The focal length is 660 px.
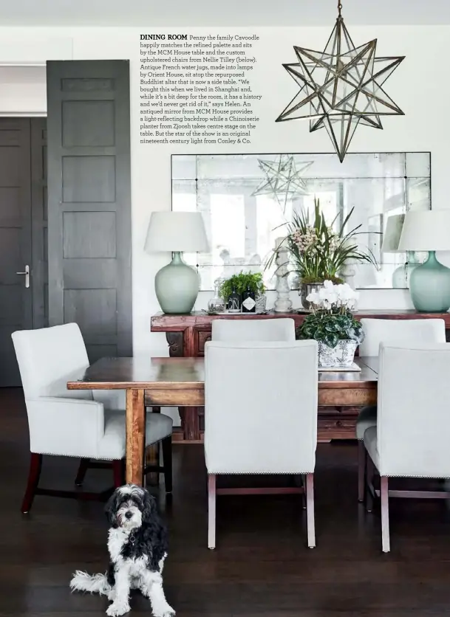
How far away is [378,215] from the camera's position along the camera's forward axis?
479 centimetres

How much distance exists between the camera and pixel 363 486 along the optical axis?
10.8ft

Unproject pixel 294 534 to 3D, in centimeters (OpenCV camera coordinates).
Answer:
(30, 99, 287)

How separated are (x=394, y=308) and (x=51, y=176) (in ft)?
8.79

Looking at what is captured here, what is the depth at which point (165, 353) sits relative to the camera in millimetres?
4848

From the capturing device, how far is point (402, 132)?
15.6ft

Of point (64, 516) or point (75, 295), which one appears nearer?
point (64, 516)

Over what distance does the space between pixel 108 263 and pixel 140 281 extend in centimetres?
27

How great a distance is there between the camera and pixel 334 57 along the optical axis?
271 cm

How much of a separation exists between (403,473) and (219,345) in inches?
36.3

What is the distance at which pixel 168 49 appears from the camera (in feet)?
15.6

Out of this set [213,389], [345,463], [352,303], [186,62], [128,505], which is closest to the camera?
[128,505]

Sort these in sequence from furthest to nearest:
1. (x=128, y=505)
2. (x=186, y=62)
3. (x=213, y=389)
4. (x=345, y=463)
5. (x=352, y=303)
(x=186, y=62) > (x=345, y=463) > (x=352, y=303) > (x=213, y=389) > (x=128, y=505)

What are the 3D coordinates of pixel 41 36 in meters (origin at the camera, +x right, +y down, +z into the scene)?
(-1.32, -1.95, 4.71)

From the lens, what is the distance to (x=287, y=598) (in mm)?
2287

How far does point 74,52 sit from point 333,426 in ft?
10.6

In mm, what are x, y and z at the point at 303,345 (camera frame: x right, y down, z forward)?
(310, 148, 2604)

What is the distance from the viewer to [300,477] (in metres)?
3.52

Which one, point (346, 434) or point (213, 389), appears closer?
point (213, 389)

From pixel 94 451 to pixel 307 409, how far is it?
984mm

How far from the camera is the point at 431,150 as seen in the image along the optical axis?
4.77 metres

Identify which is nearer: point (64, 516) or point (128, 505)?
point (128, 505)

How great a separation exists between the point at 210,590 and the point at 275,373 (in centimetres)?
84
